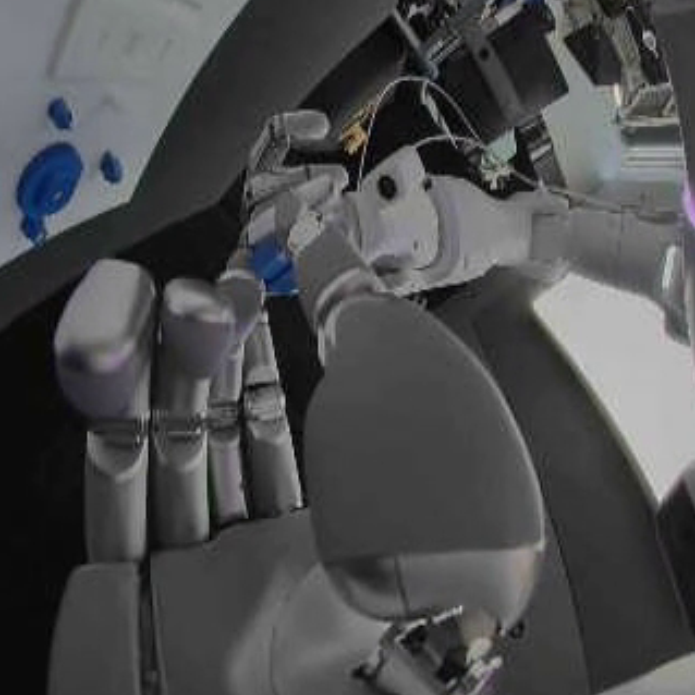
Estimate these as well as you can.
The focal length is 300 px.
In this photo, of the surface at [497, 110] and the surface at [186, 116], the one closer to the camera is the surface at [186, 116].
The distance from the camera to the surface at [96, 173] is 197 mm.
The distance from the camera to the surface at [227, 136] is 425 mm.
